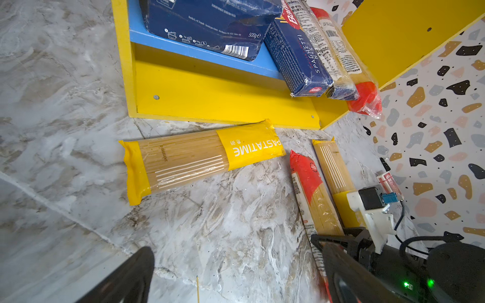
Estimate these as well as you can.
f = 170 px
closest to fingertips? the lengthwise yellow bag at (167, 162) / the yellow PASTATIME bag at (251, 143)
the lengthwise yellow bag

